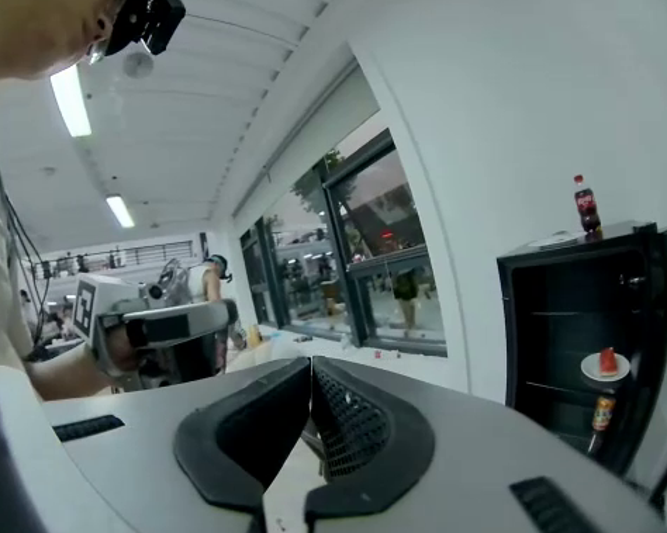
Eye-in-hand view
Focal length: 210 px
Of the two, pixel (162, 218) and pixel (307, 58), which one is farther back?
pixel (162, 218)
Of the two, pixel (353, 248) and pixel (239, 289), which one is farther back?
pixel (239, 289)
Of the two, pixel (125, 235) and pixel (362, 208), which one is farther back?
pixel (125, 235)
Pixel (239, 289) and pixel (162, 218): distance? Round it.
185 cm
Can you tell how far pixel (362, 345) is from the camera? Round it.
176 cm
